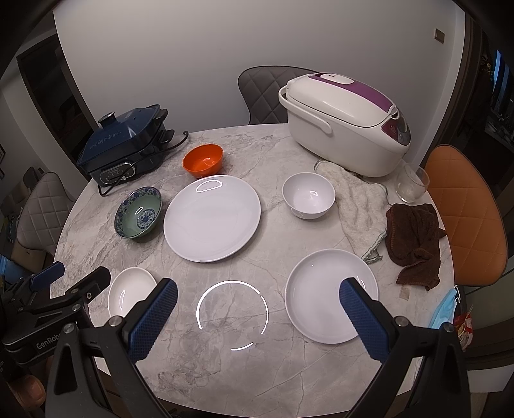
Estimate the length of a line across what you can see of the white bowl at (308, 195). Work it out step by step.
Physical size ≈ 10.5 cm
Opposite edges: (289, 207), (329, 181)
Size in pixels = √((329 − 289)² + (207 − 181)²) = 48 px
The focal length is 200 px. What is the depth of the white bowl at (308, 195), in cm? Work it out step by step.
Distance = focal length × physical size / size in pixels = 200 × 10.5 / 48 = 43.8 cm
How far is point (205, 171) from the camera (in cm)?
46.3
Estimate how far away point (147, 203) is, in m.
0.46
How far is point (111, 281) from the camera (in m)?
0.37
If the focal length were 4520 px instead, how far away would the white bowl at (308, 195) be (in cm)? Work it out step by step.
Distance = focal length × physical size / size in pixels = 4520 × 10.5 / 48 = 988.8 cm
